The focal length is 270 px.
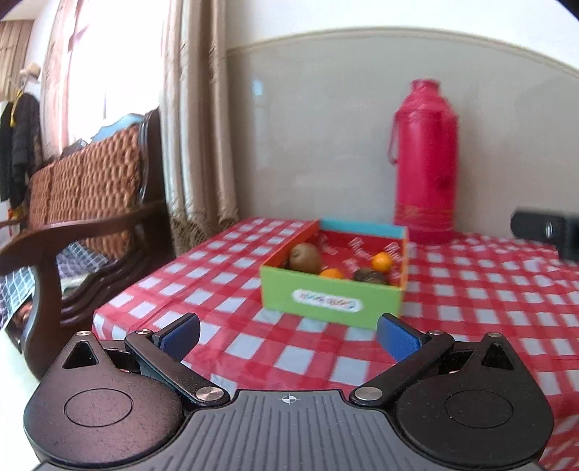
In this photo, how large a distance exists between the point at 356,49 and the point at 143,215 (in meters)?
0.764

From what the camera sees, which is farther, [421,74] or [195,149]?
[195,149]

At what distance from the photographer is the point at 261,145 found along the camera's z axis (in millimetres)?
751

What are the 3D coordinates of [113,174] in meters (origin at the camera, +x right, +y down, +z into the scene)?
(-0.631, -0.270, 0.794)

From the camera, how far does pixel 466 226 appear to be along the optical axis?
60.6 centimetres

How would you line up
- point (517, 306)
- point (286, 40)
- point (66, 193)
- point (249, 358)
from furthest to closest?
point (66, 193) → point (286, 40) → point (517, 306) → point (249, 358)

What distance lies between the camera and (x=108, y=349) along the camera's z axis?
0.078m

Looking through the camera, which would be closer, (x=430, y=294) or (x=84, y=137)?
(x=430, y=294)

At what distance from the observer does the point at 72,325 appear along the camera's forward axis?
507 mm

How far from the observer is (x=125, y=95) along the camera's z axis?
984mm

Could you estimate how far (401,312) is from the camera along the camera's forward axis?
1.030 ft

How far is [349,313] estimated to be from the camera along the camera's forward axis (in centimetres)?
28.6

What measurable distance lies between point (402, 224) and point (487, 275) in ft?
0.741

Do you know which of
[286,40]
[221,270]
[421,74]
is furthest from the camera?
[286,40]

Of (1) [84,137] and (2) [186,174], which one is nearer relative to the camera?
(2) [186,174]

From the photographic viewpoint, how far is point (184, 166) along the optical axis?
2.227ft

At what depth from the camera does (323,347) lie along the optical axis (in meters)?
0.263

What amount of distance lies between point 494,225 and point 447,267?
327mm

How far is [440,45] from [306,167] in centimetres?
52.9

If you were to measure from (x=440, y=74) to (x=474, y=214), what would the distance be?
1.249ft

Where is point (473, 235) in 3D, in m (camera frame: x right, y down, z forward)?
(0.463, -0.037, 0.565)

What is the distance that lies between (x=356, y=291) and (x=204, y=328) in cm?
17.8

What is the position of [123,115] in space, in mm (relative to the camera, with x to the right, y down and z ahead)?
(-662, -542, 837)
